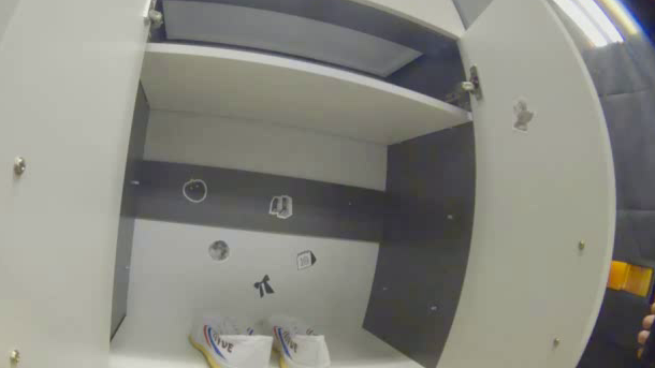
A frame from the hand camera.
How far apart, point to point, are the surface at 243,91 and the surface at 173,61, in mm? Tell me briefly. -> About 139 mm.
The surface at 173,61 closer than the surface at 243,91? -> Yep
What's the distance to the surface at 266,212 from the camera position, in mm? Tell me briefly. -> Around 671 mm.
